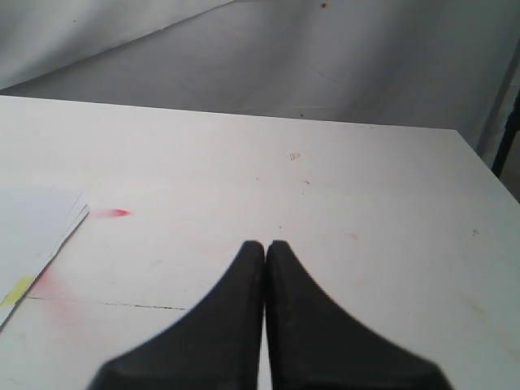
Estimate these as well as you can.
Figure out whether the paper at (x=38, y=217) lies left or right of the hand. left
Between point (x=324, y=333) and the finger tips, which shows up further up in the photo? the finger tips
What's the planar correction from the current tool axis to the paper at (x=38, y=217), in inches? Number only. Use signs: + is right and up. -8.8, -4.2
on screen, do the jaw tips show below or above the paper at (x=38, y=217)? below
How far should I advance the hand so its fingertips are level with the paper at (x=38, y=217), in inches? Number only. 10.8
